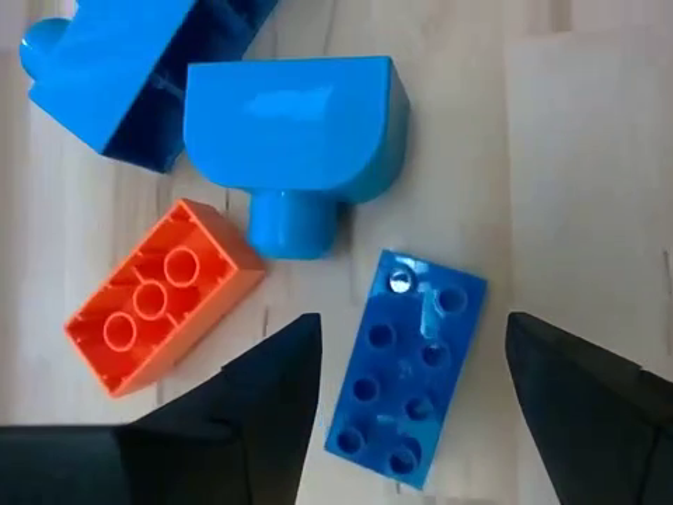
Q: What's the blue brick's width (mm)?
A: 32 millimetres
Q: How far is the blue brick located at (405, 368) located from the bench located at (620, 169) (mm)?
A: 90 millimetres
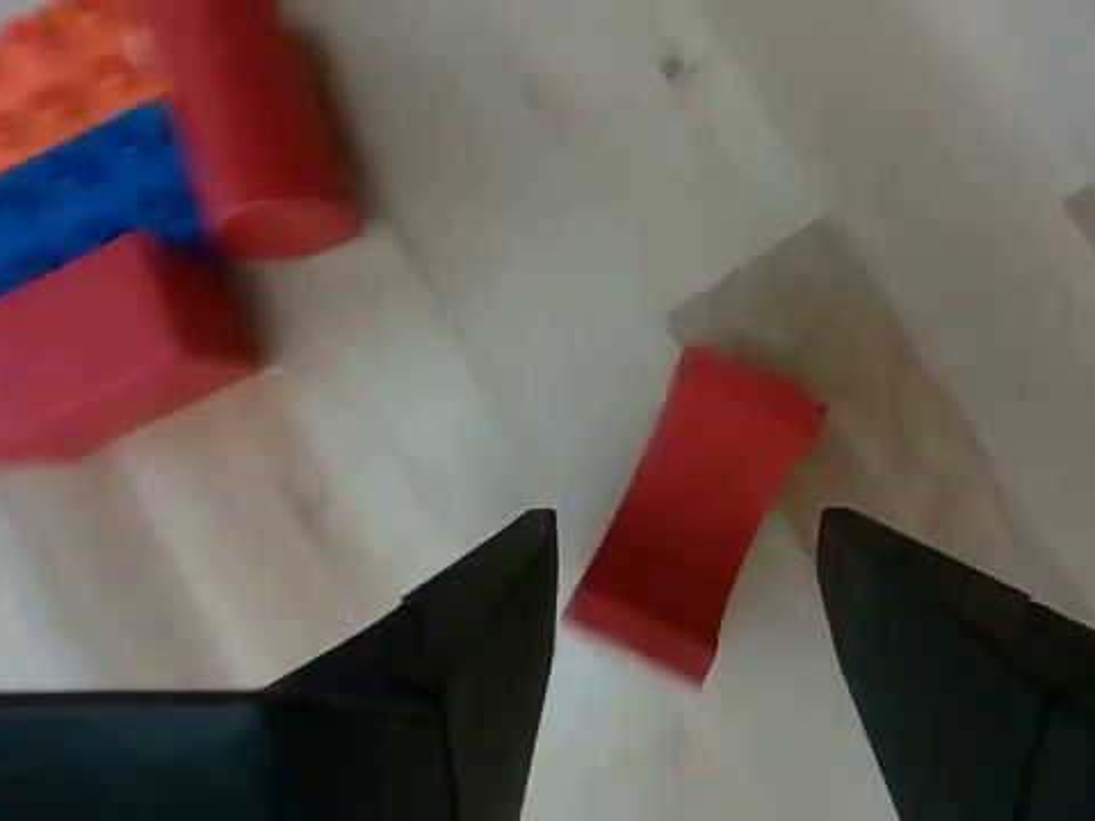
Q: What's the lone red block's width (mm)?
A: 27 millimetres
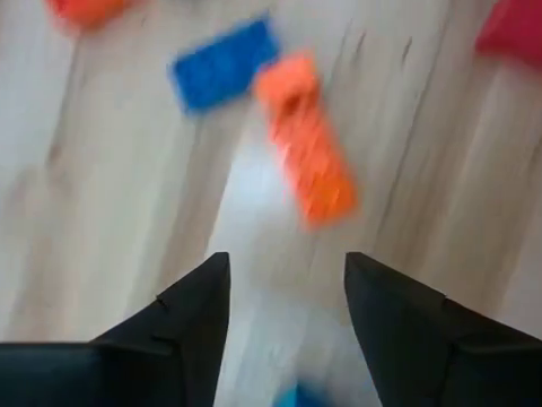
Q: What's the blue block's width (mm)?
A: 36 millimetres
